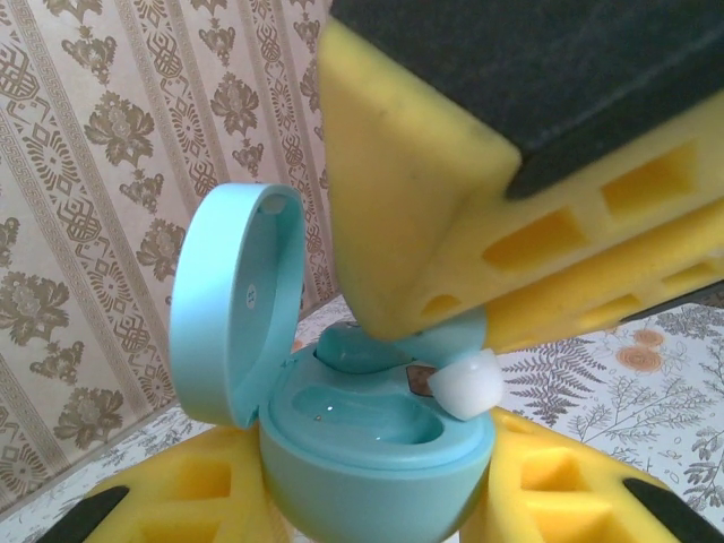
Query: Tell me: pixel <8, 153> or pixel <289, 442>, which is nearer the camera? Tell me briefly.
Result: Pixel <289, 442>, by the look of it.
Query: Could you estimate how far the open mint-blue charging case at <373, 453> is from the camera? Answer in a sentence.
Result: The open mint-blue charging case at <373, 453> sits about 5.8 centimeters away.
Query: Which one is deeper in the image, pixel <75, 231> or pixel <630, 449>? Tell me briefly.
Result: Pixel <75, 231>.
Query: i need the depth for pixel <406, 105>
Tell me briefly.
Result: About 4.0 centimeters from the camera.
